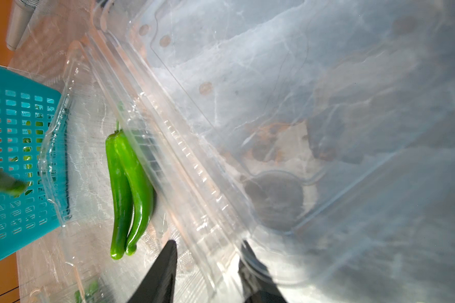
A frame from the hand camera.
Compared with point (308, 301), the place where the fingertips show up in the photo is higher.
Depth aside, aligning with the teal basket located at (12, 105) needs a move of 10 inches to the left and 2 inches up.
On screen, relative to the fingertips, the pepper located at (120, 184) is higher.
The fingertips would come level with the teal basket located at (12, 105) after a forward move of 6 inches.
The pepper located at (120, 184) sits 4 inches from the gripper's fingertips.
